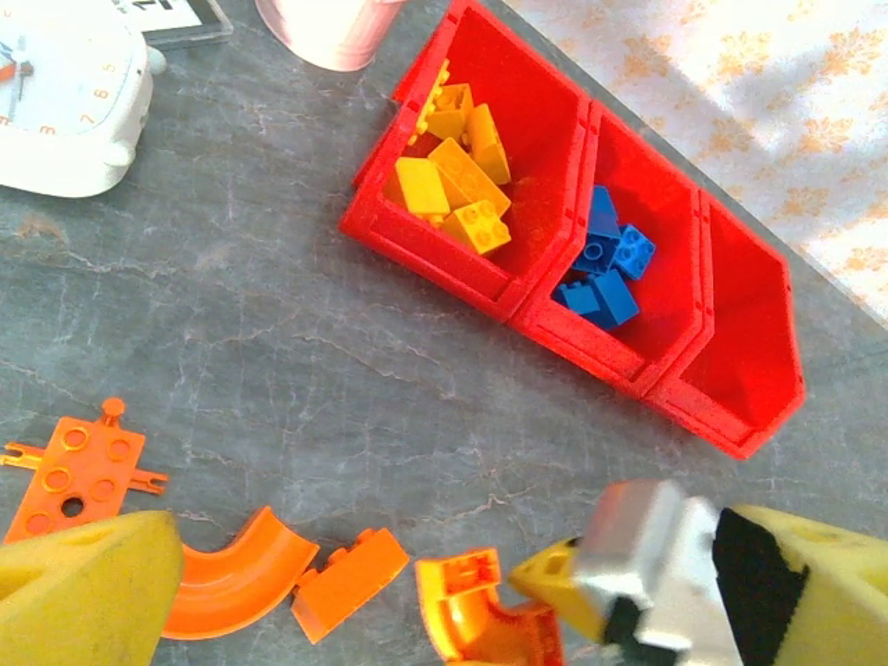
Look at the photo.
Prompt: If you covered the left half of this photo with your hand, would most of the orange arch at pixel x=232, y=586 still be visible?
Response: No

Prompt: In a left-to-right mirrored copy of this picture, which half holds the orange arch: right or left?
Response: Right

